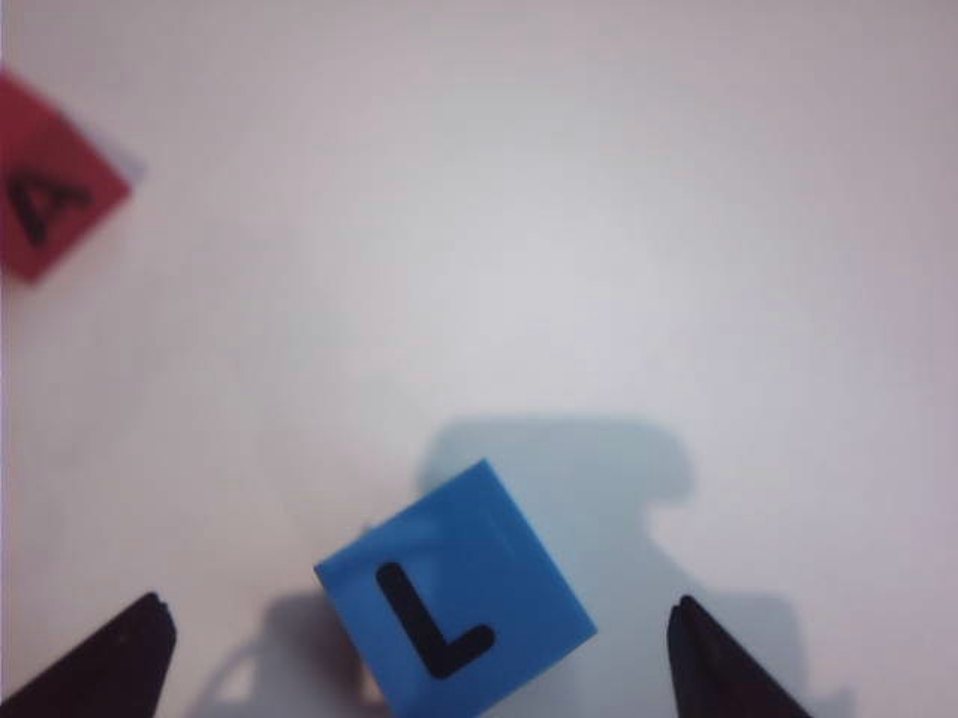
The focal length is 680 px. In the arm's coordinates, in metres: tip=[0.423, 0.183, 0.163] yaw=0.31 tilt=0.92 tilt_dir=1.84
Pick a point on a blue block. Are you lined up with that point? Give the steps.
Blue block: at (457, 606)
Spot straight below the gripper: (436, 620)
Gap right in the image ~ 0.005 m
Gap up in the image ~ 0.004 m
Image right, in the arm's axes = (cos(yaw), sin(yaw)) = (cos(0.31), sin(0.31)) = (0.952, 0.305)
Image up, in the arm's axes = (-sin(yaw), cos(yaw)) = (-0.305, 0.952)
Move = gap right * image right + gap up * image up = 0.005 * (0.952, 0.305) + 0.004 * (-0.305, 0.952) = (0.004, 0.005) m
Goal = tip + move = (0.423, 0.183) + (0.004, 0.005) = (0.427, 0.188) m
Distance to move = sqrt(0.004**2 + 0.005**2) = 0.006 m
Lined up (within 0.02 m)? 0.006 < 0.02, so yes
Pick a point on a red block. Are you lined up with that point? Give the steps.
Red block: at (62, 187)
Spot straight below the gripper: (436, 620)
Gap right in the image ~ -0.131 m
Gap up in the image ~ 0.132 m
Image right, in the arm's axes = (cos(yaw), sin(yaw)) = (cos(0.31), sin(0.31)) = (0.952, 0.305)
Image up, in the arm's axes = (-sin(yaw), cos(yaw)) = (-0.305, 0.952)
Move = gap right * image right + gap up * image up = -0.131 * (0.952, 0.305) + 0.132 * (-0.305, 0.952) = (-0.165, 0.086) m
Goal = tip + move = (0.423, 0.183) + (-0.165, 0.086) = (0.258, 0.269) m
Distance to move = sqrt((-0.165)**2 + 0.086**2) = 0.186 m
Lined up (within 0.02 m)? 0.186 >= 0.02, so no
